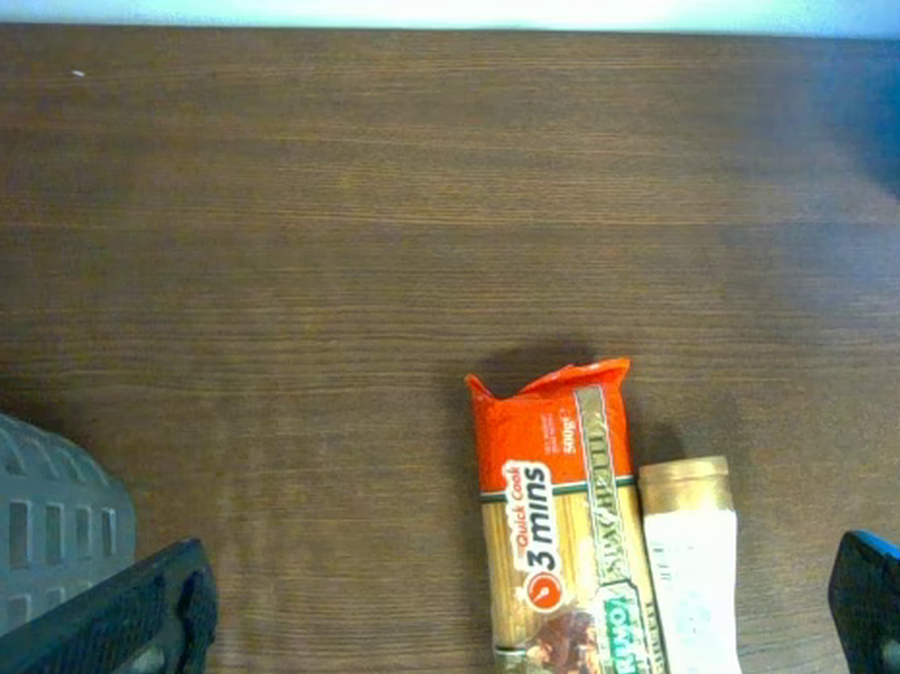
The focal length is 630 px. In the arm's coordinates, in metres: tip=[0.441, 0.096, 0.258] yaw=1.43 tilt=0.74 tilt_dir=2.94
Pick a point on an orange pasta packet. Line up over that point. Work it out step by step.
Orange pasta packet: at (574, 617)
Spot straight below the gripper: (497, 541)
Offset right in the image ≈ 0.039 m
Offset up in the image ≈ -0.036 m
Image right, in the arm's axes = (cos(yaw), sin(yaw)) = (cos(1.43), sin(1.43)) = (0.140, 0.990)
Image up, in the arm's axes = (-sin(yaw), cos(yaw)) = (-0.990, 0.140)
Move = offset right × image right + offset up × image up = 0.039 × (0.140, 0.990) + (-0.036) × (-0.990, 0.140) = (0.041, 0.034) m
New position = tip + move = (0.441, 0.096) + (0.041, 0.034) = (0.482, 0.130) m
Distance to move = √(0.041² + 0.034²) = 0.053 m
Lined up before moving (within 0.02 m)? 0.053 ≥ 0.02, so no
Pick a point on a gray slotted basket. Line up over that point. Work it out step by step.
Gray slotted basket: at (20, 512)
Spot straight below the gripper: (497, 541)
Offset right in the image ≈ -0.179 m
Offset up in the image ≈ 0.009 m
Image right, in the arm's axes = (cos(yaw), sin(yaw)) = (cos(1.43), sin(1.43)) = (0.140, 0.990)
Image up, in the arm's axes = (-sin(yaw), cos(yaw)) = (-0.990, 0.140)
Move = offset right × image right + offset up × image up = -0.179 × (0.140, 0.990) + 0.009 × (-0.990, 0.140) = (-0.034, -0.176) m
New position = tip + move = (0.441, 0.096) + (-0.034, -0.176) = (0.407, -0.080) m
Distance to move = √((-0.034)² + (-0.176)²) = 0.179 m
Lined up before moving (within 0.02 m)? 0.179 ≥ 0.02, so no
